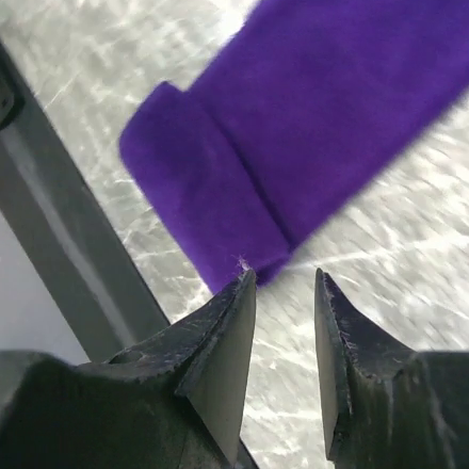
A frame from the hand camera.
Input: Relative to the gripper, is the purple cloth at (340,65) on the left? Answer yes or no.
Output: no
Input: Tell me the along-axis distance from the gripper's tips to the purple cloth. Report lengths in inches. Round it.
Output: Roughly 7 inches.
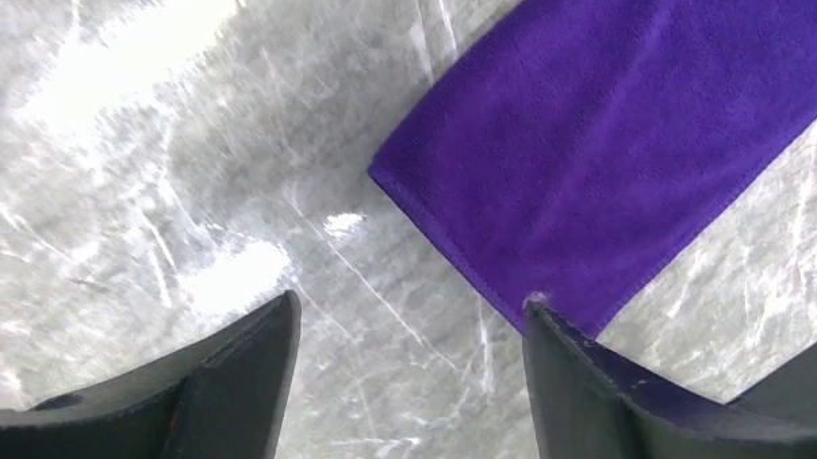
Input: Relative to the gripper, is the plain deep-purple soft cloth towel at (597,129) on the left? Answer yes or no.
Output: no
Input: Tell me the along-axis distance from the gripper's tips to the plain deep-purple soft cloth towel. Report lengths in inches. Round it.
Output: Roughly 4 inches.
